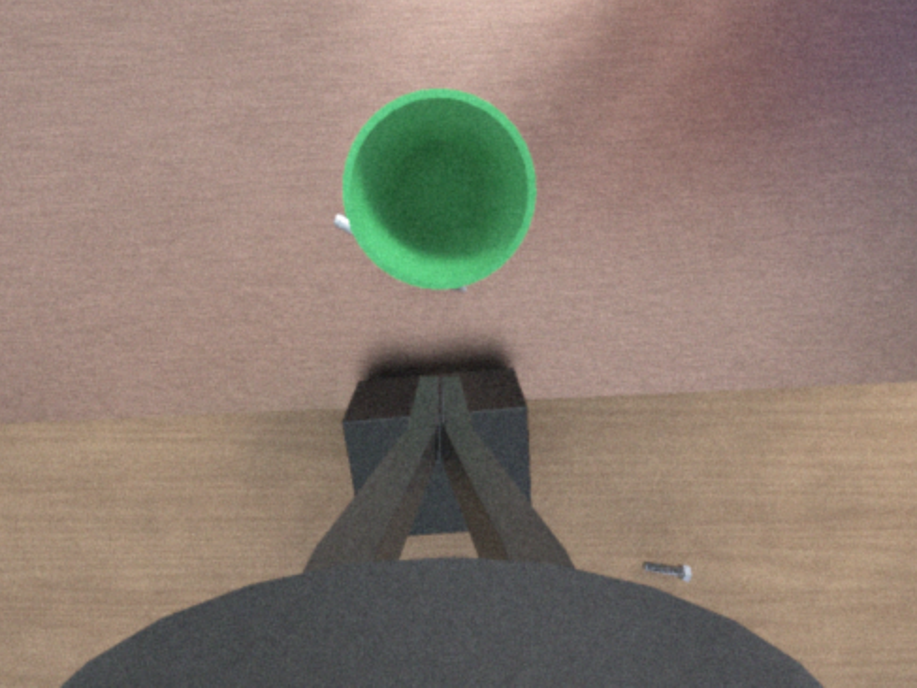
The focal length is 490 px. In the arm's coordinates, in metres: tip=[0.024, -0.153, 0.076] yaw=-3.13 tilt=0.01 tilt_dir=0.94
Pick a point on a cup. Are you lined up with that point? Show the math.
Cup: pixel (439, 189)
Going straight down, the gripper lands at: (441, 284)
Error right in the image ≈ -0.001 m
Error up in the image ≈ 0.052 m
Image right, in the arm's axes = (cos(yaw), sin(yaw)) = (cos(-3.13), sin(-3.13)) = (-1.000, -0.012)
Image up, in the arm's axes = (-sin(yaw), cos(yaw)) = (0.012, -1.000)
Move = error right × image right + error up × image up = -0.001 × (-1.000, -0.012) + 0.052 × (0.012, -1.000) = (0.002, -0.052) m
Target = tip + move = (0.024, -0.153) + (0.002, -0.052) = (0.026, -0.205) m
Length of the move = √(0.002² + (-0.052)²) = 0.052 m
Lined up (within 0.02 m)? 0.052 ≥ 0.02, so no
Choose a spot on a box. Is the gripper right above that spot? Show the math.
Box: pixel (390, 415)
Going straight down, the gripper lands at: (441, 284)
Error right in the image ≈ -0.024 m
Error up in the image ≈ -0.057 m
Image right, in the arm's axes = (cos(yaw), sin(yaw)) = (cos(-3.13), sin(-3.13)) = (-1.000, -0.012)
Image up, in the arm's axes = (-sin(yaw), cos(yaw)) = (0.012, -1.000)
Move = error right × image right + error up × image up = -0.024 × (-1.000, -0.012) + (-0.057) × (0.012, -1.000) = (0.023, 0.057) m
Target = tip + move = (0.024, -0.153) + (0.023, 0.057) = (0.047, -0.096) m
Length of the move = √(0.023² + 0.057²) = 0.061 m
Lined up (within 0.02 m)? 0.061 ≥ 0.02, so no
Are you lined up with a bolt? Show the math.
Bolt: pixel (669, 570)
Going straight down, the gripper lands at: (441, 284)
Error right in the image ≈ 0.161 m
Error up in the image ≈ -0.193 m
Image right, in the arm's axes = (cos(yaw), sin(yaw)) = (cos(-3.13), sin(-3.13)) = (-1.000, -0.012)
Image up, in the arm's axes = (-sin(yaw), cos(yaw)) = (0.012, -1.000)
Move = error right × image right + error up × image up = 0.161 × (-1.000, -0.012) + (-0.193) × (0.012, -1.000) = (-0.163, 0.191) m
Target = tip + move = (0.024, -0.153) + (-0.163, 0.191) = (-0.139, 0.038) m
Length of the move = √((-0.163)² + 0.191²) = 0.251 m
Lined up (within 0.02 m)? 0.251 ≥ 0.02, so no
